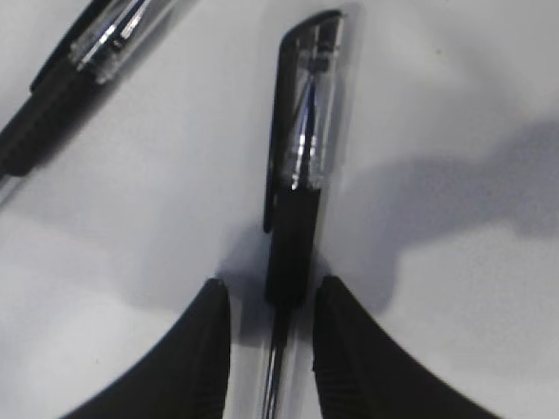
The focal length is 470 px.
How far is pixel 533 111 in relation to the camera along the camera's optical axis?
0.107m

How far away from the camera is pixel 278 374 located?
0.126 meters

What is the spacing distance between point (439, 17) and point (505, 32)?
0.015 m

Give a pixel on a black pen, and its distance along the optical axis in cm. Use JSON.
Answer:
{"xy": [300, 174], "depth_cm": 10.7}

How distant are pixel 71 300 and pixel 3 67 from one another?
0.061 metres

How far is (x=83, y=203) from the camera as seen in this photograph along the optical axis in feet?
0.385

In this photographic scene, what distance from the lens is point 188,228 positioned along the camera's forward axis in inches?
4.64

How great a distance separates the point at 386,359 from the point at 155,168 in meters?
0.069

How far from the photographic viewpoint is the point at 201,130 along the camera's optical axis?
11.1 cm

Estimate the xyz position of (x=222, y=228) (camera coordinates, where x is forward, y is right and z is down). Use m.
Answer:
(0.118, -0.014, 0.005)

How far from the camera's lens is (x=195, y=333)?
0.090 metres

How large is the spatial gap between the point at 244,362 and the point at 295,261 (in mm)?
35

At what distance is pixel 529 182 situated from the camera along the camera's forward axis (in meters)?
0.111

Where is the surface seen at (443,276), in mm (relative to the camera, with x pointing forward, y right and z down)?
(119, 41, 17)

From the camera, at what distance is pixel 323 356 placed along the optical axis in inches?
4.13

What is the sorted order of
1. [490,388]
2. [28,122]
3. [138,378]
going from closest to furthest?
[138,378] < [28,122] < [490,388]

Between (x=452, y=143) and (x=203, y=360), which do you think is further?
(x=452, y=143)
